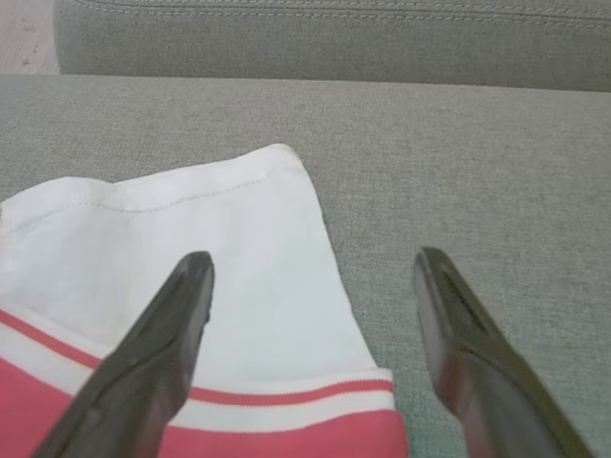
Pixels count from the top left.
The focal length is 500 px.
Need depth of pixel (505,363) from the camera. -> Somewhere near 0.079m.
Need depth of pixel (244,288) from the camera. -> Somewhere near 0.185m.
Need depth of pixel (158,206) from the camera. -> Somewhere near 0.211m.
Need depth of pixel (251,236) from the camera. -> Somewhere near 0.199m.
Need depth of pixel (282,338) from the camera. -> Somewhere near 0.172m.
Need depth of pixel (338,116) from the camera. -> Somewhere near 0.246m.
